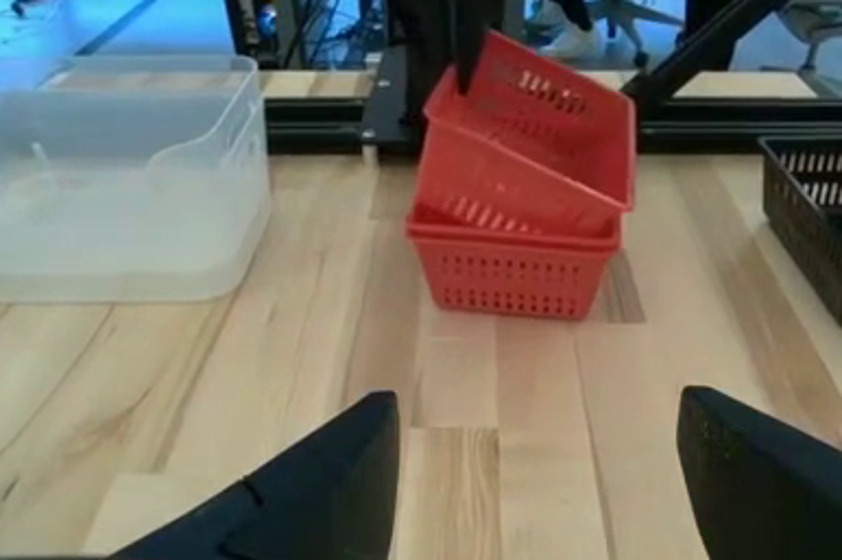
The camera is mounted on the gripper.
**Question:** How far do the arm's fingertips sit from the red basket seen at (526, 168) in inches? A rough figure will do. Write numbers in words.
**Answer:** Ten inches.

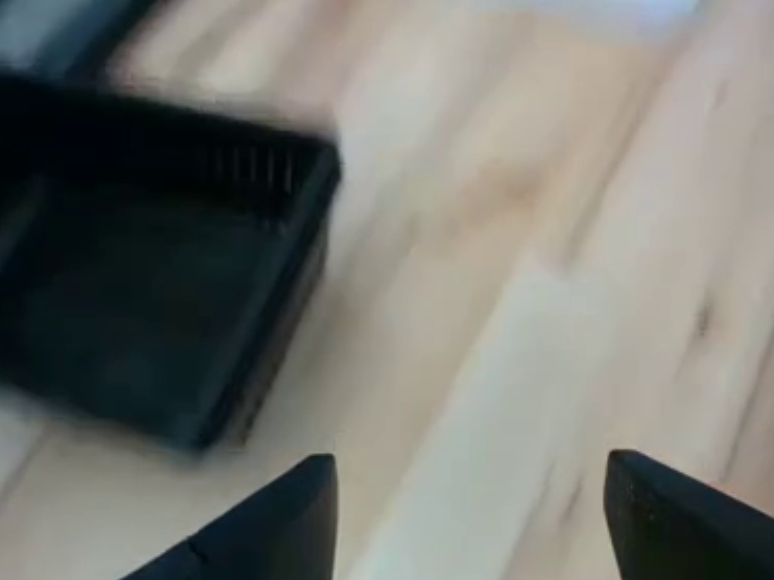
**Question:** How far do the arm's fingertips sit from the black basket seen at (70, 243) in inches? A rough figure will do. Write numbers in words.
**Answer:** Nine inches.

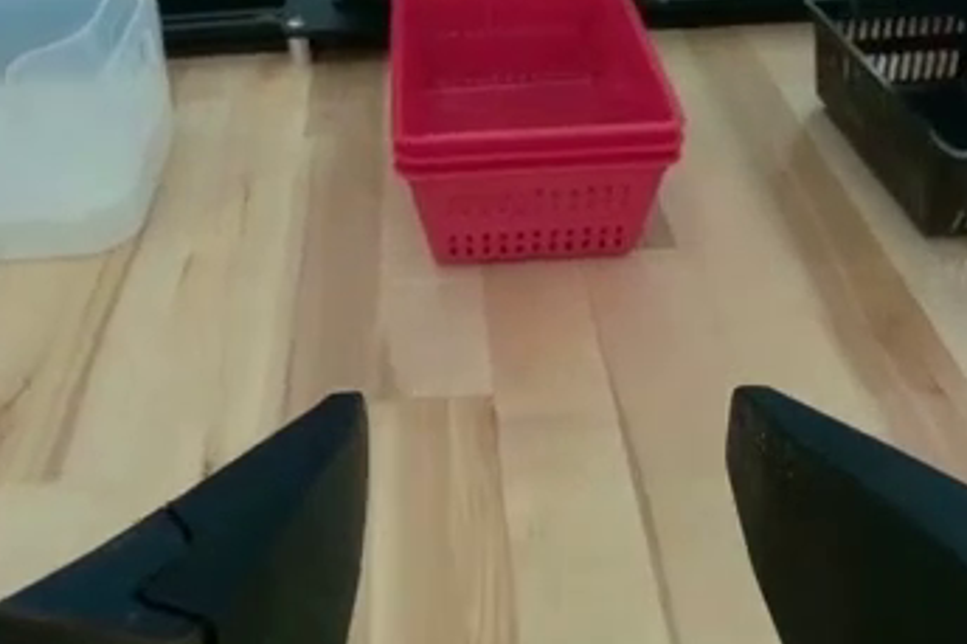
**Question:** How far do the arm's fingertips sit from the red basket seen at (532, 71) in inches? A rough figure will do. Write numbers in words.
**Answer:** Sixteen inches.

